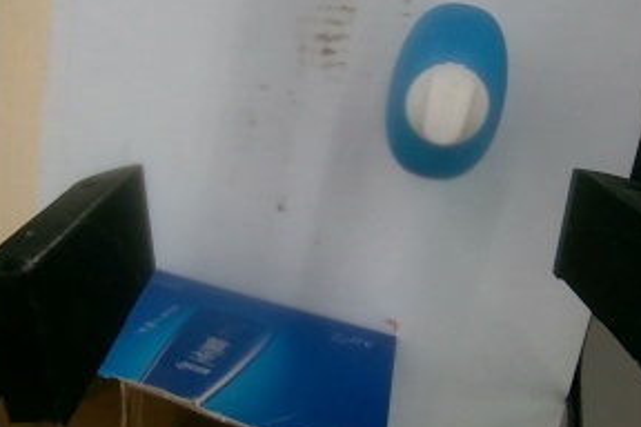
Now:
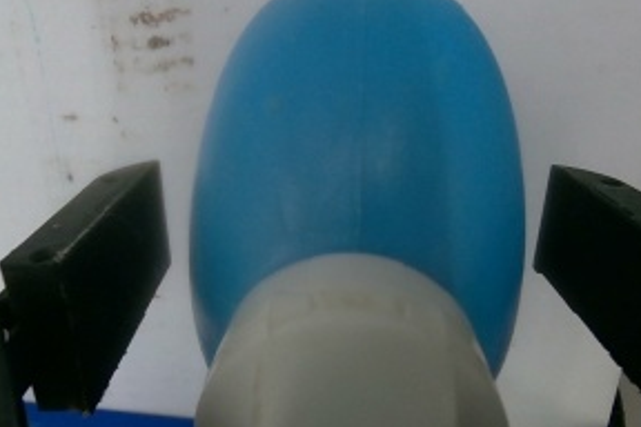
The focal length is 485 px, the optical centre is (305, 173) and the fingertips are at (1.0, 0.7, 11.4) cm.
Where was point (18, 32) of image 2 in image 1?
[246, 34]
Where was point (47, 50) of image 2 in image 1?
[260, 46]
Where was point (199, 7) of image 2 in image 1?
[356, 36]
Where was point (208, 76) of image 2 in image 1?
[352, 74]
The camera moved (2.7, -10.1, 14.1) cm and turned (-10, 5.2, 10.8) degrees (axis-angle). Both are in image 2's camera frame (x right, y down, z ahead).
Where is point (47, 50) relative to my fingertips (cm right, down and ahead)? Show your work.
Match in image 1: (260, 46)
Lens distortion: small
Corrected for the turn = (260, 46) rotated by (10, -5.2, -10.8) degrees = (178, -36)
Parallax in x = 178 − 47 = 131 px
Pixels from centre = 178 − 305 = -127 px
Depth = (focal length × move right − pixels from centre × move ahead) ÷ parallax = (485 × 2.7 − (-127) × 14.1) ÷ 131 = (1309.5 − (-1790.7)) ÷ 131 = 3100.2 ÷ 131 = 23.7 cm
Right of the camera = (x − centre x) × depth ÷ focal length = (47 − 305) × 23.7 ÷ 485 = -12.6 cm
Down from the camera = (y − centre y) × depth ÷ focal length = (50 − 173) × 23.7 ÷ 485 = -6.0 cm
Offset = (right, down, depth) − fingertips = (-12.6, -6.0, 23.7) − (1.0, 0.7, 11.4) = (-13.6, -6.7, 12.3) cm
Between the fingers? no
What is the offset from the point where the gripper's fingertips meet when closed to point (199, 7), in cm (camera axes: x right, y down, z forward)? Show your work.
Match in image 1: (356, 36)
Lens distortion: small
Corrected for the turn = (356, 36) rotated by (10, -5.2, -10.8) degrees = (277, -64)
Parallax in x = 277 − 199 = 78 px
Pixels from centre = 277 − 305 = -28 px
Depth = (focal length × move right − pixels from centre × move ahead) ÷ parallax = (485 × 2.7 − (-28) × 14.1) ÷ 78 = (1309.5 − (-394.8)) ÷ 78 = 1704.3 ÷ 78 = 21.8 cm
Right of the camera = (x − centre x) × depth ÷ focal length = (199 − 305) × 21.8 ÷ 485 = -4.8 cm
Down from the camera = (y − centre y) × depth ÷ focal length = (7 − 173) × 21.8 ÷ 485 = -7.5 cm
Offset = (right, down, depth) − fingertips = (-4.8, -7.5, 21.8) − (1.0, 0.7, 11.4) = (-5.8, -8.2, 10.4) cm
Between the fingers? no
